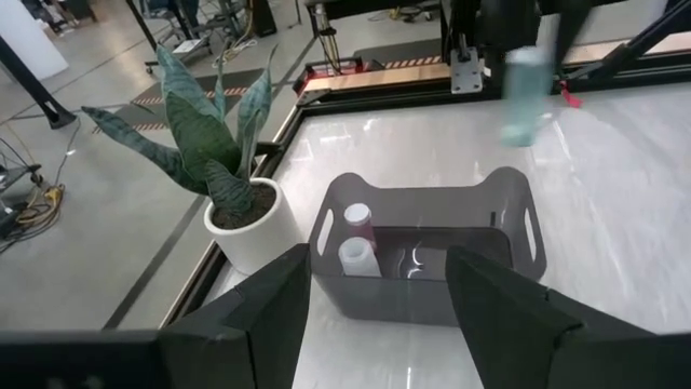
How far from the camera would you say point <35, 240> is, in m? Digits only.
2.121
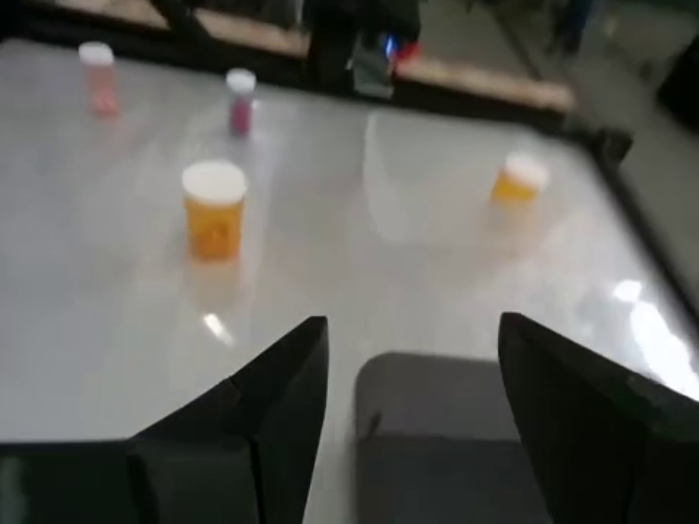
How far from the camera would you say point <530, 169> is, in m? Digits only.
0.433
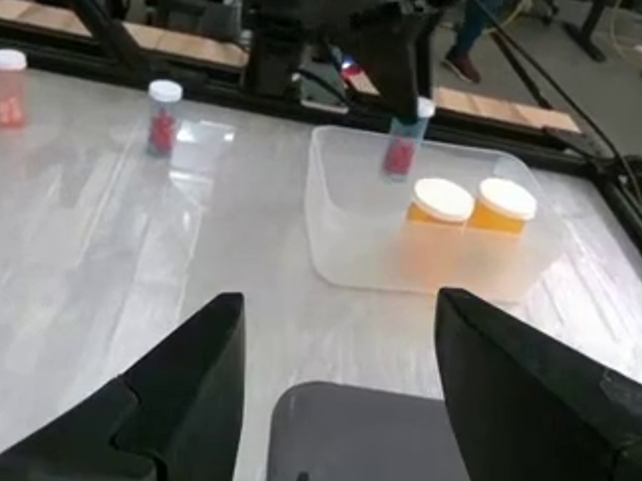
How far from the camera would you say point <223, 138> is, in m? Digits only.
0.596
